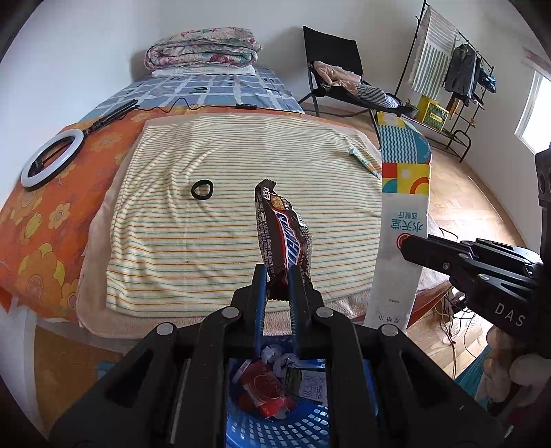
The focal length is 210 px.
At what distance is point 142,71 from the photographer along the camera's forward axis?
1.003m

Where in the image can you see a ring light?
(52, 162)

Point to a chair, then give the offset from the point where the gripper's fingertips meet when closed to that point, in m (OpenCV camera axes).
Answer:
(333, 48), offset (0.462, -1.412, 1.151)

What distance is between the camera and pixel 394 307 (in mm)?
134

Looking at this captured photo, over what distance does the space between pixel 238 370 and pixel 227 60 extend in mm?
1469

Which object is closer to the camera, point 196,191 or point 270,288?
point 270,288

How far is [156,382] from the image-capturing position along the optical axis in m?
0.039

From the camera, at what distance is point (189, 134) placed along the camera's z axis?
1.336 ft

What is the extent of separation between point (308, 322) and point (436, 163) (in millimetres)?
2174

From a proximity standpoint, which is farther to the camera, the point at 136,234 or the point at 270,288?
the point at 136,234

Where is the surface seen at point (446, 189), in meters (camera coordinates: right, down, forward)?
(1.313, -0.219, 1.240)

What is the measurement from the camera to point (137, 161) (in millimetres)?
340

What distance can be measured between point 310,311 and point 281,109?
30.26 inches

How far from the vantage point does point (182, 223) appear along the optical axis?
26.8cm

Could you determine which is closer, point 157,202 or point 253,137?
point 157,202

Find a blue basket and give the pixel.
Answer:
(276, 431)

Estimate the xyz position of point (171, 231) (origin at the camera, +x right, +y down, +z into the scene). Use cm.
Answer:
(-13.7, 1.9, 25.5)

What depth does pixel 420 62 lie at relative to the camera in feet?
3.729

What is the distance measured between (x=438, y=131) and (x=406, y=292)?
94.48 inches

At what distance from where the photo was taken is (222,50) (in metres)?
0.963

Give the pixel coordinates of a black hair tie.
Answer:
(202, 190)
